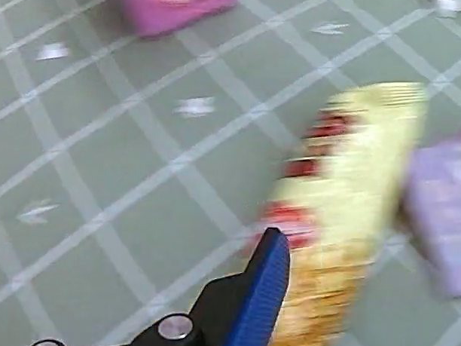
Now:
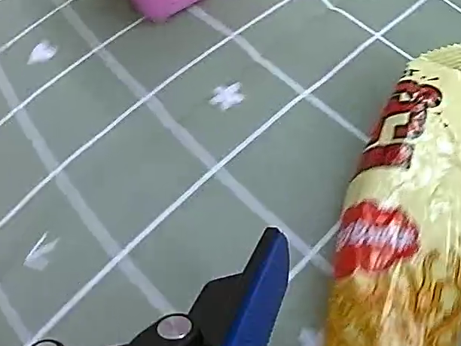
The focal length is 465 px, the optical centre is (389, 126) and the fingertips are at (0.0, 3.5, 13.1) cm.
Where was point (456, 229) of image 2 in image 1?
[352, 231]
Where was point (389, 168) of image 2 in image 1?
[307, 178]
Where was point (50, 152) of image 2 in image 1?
[51, 135]
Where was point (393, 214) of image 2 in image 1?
[303, 213]
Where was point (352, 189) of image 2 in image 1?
[274, 191]
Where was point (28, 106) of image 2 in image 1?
[36, 96]
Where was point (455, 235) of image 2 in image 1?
[350, 236]
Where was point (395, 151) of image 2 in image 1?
[314, 166]
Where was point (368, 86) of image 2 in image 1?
[312, 110]
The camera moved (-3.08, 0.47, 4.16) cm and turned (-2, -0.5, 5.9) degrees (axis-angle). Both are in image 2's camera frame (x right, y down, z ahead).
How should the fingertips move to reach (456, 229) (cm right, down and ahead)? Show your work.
In image 1: (352, 231)
Lens distortion: small
Corrected for the turn = (352, 231) rotated by (2, 0.5, -5.9) degrees = (366, 217)
Shift in x = 366 − 456 = -90 px
Pixels from centre = 366 − 389 = -23 px
Depth = (focal length × move right − pixels from centre × move ahead) / shift = (465 × (-3.08) − (-23) × 4.16) / (-90) = (-1432.2 − (-95.68)) / (-90) = -1336.52 / (-90) = 14.9 cm
Right of the camera = (x − centre x) × depth / focal length = (456 − 389) × 14.9 / 465 = 2.1 cm
Down from the camera = (y − centre y) × depth / focal length = (229 − 126) × 14.9 / 465 = 3.3 cm
Offset = (right, down, depth) − fingertips = (2.1, 3.3, 14.9) − (0.0, 3.5, 13.1) = (2.1, -0.2, 1.8) cm
If I closed now, would that point be between the fingertips? no
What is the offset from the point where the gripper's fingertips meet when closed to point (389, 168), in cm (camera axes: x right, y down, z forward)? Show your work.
In image 1: (307, 178)
Lens distortion: small
Corrected for the turn = (307, 178) rotated by (2, 0.5, -5.9) degrees = (316, 169)
Shift in x = 316 − 389 = -73 px
Pixels from centre = 316 − 389 = -73 px
Depth = (focal length × move right − pixels from centre × move ahead) / shift = (465 × (-3.08) − (-73) × 4.16) / (-73) = (-1432.2 − (-303.68)) / (-73) = -1128.52 / (-73) = 15.5 cm
Right of the camera = (x − centre x) × depth / focal length = (389 − 389) × 15.5 / 465 = 0.0 cm
Down from the camera = (y − centre y) × depth / focal length = (168 − 126) × 15.5 / 465 = 1.4 cm
Offset = (right, down, depth) − fingertips = (0.0, 1.4, 15.5) − (0.0, 3.5, 13.1) = (0.0, -2.1, 2.4) cm
If I closed now, would that point be between the fingertips? no
